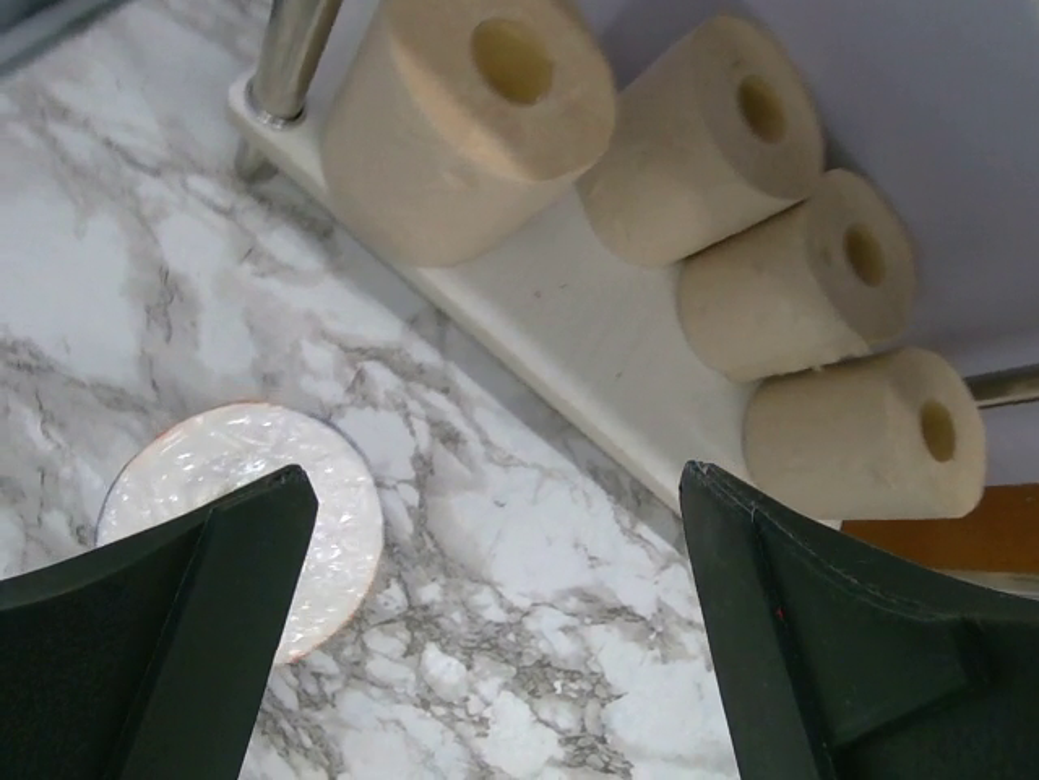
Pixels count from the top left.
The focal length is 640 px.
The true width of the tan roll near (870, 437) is 10.3 cm.
